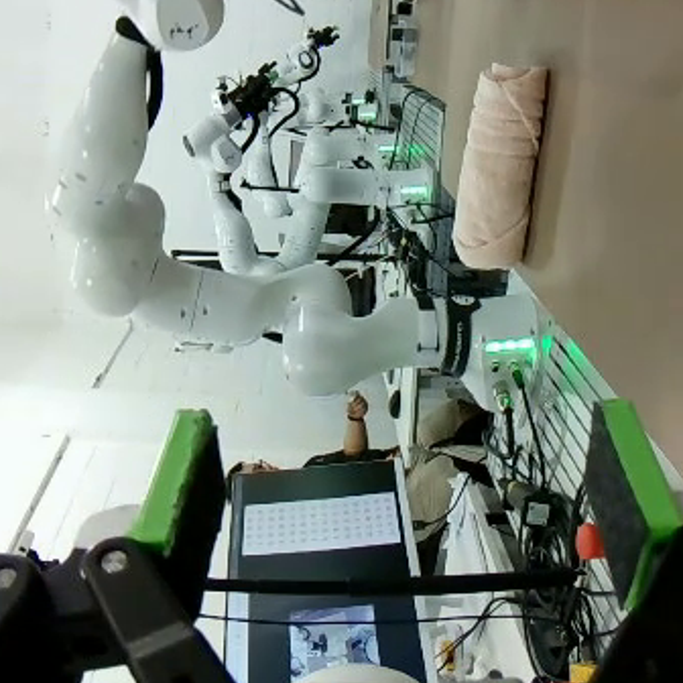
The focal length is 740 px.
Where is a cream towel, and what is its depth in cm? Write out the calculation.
Position in the image: (492, 214)
Edge pixels: (484, 266), (512, 67)
Size in the image = sqrt((512 - 484)^2 + (266 - 67)^2) = 201 px
Real size: about 20.8 cm
Depth = focal length * real size / size in the image = 740 * 20.8 / 201 = 76.6 cm
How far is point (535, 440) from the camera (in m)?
1.10
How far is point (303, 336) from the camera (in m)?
1.05
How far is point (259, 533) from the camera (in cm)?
134.7
